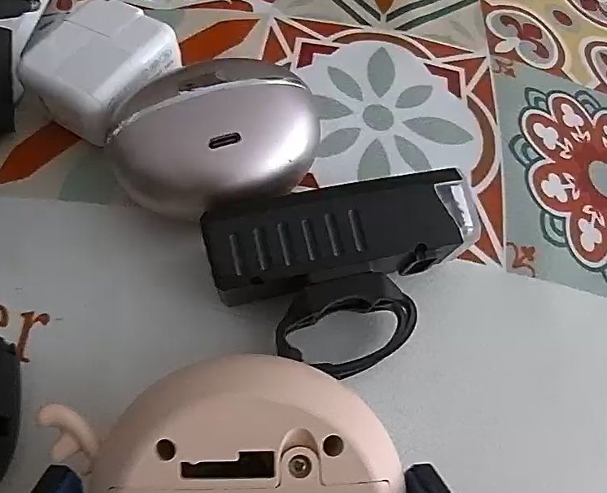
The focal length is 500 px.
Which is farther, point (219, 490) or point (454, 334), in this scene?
point (454, 334)

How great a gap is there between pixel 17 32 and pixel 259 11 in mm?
103

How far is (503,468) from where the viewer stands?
12.8cm

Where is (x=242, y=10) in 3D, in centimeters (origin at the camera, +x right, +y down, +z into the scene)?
(-2.3, -10.3, 19.9)

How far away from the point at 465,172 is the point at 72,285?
13.5 centimetres

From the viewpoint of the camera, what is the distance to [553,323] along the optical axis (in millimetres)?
147

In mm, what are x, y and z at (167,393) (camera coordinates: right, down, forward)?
(-27, 29, 95)

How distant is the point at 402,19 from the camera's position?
200 millimetres

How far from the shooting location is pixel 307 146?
14.4 centimetres

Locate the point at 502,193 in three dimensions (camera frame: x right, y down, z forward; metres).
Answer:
(0.069, -0.021, 0.165)

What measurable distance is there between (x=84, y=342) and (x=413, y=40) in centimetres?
17.1

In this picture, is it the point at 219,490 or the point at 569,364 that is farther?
the point at 569,364

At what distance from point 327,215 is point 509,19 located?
162 millimetres

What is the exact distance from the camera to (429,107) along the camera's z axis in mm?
179

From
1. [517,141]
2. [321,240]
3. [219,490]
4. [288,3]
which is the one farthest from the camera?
[288,3]

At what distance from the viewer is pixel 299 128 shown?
14.2 cm

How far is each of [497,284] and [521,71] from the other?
0.335 ft

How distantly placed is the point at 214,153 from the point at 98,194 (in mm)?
51

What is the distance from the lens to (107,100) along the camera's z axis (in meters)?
0.145

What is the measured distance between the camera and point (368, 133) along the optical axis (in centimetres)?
17.2

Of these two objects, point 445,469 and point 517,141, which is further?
point 517,141

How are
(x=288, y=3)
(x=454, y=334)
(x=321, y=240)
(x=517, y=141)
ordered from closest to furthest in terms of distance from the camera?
1. (x=321, y=240)
2. (x=454, y=334)
3. (x=517, y=141)
4. (x=288, y=3)

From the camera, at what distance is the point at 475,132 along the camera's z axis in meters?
0.176
